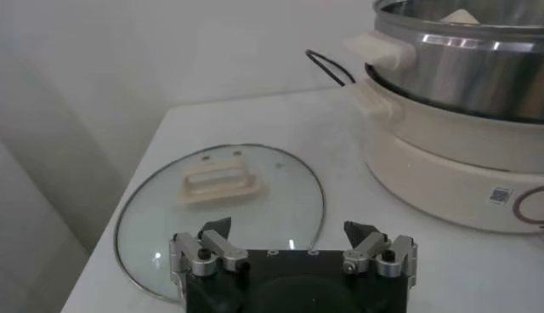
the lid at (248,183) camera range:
37 cm
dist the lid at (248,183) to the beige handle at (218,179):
4 cm
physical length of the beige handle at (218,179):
9 cm
